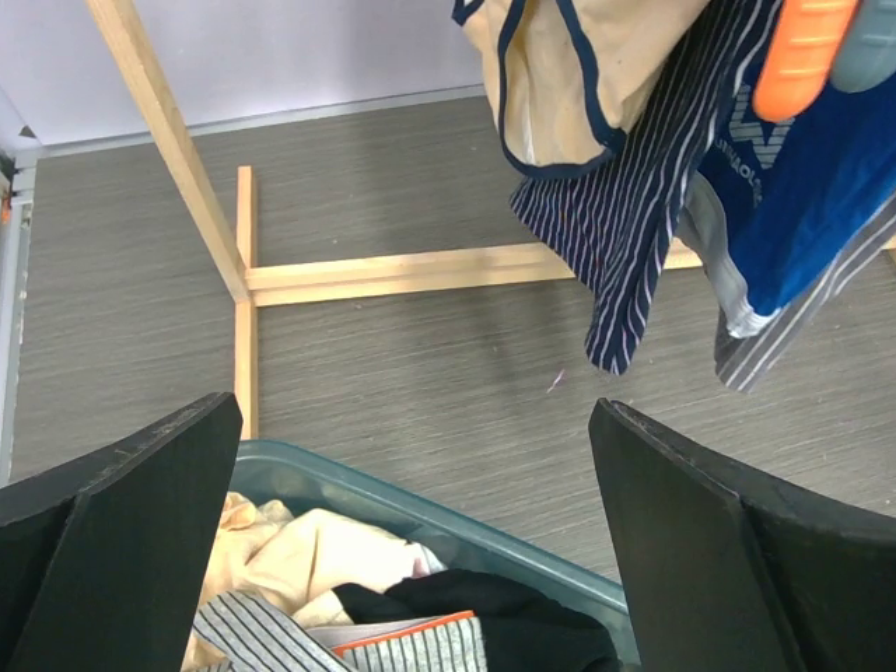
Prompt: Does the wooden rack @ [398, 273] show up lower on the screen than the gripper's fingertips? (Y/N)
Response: N.

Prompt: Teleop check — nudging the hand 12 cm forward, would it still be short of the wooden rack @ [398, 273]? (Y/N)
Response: Y.

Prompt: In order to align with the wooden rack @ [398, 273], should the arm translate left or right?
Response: left

